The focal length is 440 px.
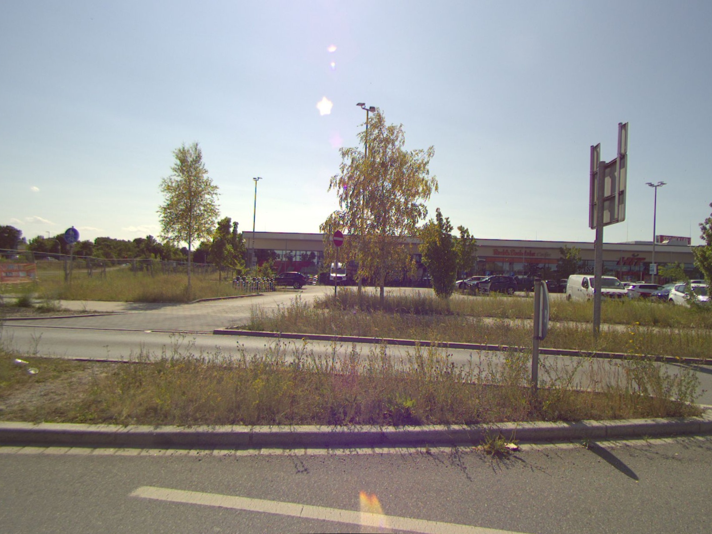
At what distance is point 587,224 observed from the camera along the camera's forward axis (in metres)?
11.3

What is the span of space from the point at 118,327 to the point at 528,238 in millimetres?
56543

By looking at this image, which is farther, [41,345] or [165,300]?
[165,300]

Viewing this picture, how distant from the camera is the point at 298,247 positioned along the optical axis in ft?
209

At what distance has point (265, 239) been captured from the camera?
63.6 m

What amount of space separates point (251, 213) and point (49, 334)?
1406 inches

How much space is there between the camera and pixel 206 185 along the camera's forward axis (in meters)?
20.1

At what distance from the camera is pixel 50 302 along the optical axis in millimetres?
13180

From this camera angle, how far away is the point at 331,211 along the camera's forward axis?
59.0 feet

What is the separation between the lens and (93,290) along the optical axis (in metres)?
16.9

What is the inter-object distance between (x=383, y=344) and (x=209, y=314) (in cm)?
604

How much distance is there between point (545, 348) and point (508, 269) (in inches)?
1995

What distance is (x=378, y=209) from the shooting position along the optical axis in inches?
661

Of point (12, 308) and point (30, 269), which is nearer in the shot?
point (12, 308)

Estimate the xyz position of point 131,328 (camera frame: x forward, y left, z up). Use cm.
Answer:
(986, 507, -133)

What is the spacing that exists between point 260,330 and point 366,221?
8.41 metres

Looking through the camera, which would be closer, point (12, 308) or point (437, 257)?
point (12, 308)

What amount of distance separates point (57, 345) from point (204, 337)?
8.06 ft

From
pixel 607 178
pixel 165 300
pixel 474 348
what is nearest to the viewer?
pixel 474 348

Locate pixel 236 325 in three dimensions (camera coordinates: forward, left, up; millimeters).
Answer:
(10262, 2801, -1328)

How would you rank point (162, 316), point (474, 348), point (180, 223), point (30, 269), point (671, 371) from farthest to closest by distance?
point (30, 269) → point (180, 223) → point (162, 316) → point (474, 348) → point (671, 371)

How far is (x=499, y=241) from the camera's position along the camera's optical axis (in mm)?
58784

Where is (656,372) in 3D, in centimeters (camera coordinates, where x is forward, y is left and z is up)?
(705, -480, -162)
